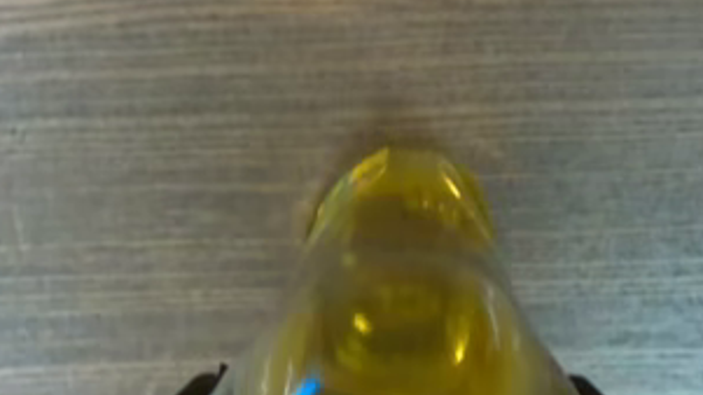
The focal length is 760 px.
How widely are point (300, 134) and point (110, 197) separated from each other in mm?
48

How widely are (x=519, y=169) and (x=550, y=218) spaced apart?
1.6 cm

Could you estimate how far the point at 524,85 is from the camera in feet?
0.608

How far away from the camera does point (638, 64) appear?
185 mm

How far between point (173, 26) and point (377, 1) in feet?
0.157

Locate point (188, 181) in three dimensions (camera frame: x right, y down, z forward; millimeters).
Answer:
(-40, -4, 188)

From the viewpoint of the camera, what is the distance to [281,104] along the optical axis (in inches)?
7.22

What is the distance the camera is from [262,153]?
18.7cm

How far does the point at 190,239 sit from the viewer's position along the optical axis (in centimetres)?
19.2

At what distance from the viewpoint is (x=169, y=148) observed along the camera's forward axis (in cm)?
18.5

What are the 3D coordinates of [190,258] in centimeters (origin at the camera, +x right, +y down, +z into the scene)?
(-4.0, 1.5, 19.4)

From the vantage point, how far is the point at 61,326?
197 mm

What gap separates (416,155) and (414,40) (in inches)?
1.12

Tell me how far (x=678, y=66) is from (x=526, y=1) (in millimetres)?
44

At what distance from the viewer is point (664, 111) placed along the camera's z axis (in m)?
0.189

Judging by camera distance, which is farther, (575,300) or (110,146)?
(575,300)

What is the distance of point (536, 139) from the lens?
190mm

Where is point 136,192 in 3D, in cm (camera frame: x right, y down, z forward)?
(-5.2, -0.1, 18.8)

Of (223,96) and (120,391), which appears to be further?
(120,391)

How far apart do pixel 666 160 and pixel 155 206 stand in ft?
0.429
